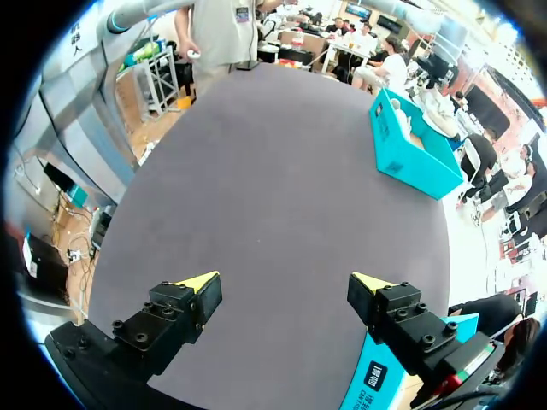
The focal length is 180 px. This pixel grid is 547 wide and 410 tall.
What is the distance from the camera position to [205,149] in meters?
0.414

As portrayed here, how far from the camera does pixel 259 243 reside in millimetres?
338

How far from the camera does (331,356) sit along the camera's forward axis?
257 millimetres

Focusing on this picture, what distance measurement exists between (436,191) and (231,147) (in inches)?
25.88

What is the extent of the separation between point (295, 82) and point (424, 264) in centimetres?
82.6

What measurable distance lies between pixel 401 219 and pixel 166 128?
6.543 ft

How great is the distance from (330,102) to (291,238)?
0.566 m

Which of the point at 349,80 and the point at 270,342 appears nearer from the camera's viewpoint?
the point at 270,342

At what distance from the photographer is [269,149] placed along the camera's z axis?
44.0 centimetres

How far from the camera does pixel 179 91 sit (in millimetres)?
1658

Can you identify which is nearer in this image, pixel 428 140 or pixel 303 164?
pixel 303 164

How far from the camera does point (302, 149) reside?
457mm

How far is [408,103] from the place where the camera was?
52.4cm

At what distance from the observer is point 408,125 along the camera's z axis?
468mm

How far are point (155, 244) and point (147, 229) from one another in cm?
4.5

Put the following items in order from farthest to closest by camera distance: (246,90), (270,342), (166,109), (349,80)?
(349,80) → (166,109) → (246,90) → (270,342)

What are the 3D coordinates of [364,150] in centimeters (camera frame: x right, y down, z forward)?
(24.4, -18.5, 50.2)

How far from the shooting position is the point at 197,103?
49.7cm

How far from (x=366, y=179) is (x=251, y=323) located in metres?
0.436

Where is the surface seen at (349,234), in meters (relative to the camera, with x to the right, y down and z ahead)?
(0.139, 0.053, 0.374)

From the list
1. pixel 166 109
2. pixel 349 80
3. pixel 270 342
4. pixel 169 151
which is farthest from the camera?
pixel 349 80

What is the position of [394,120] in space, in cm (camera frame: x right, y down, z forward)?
(31.5, -25.9, 40.7)

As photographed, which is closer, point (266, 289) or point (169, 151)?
point (266, 289)
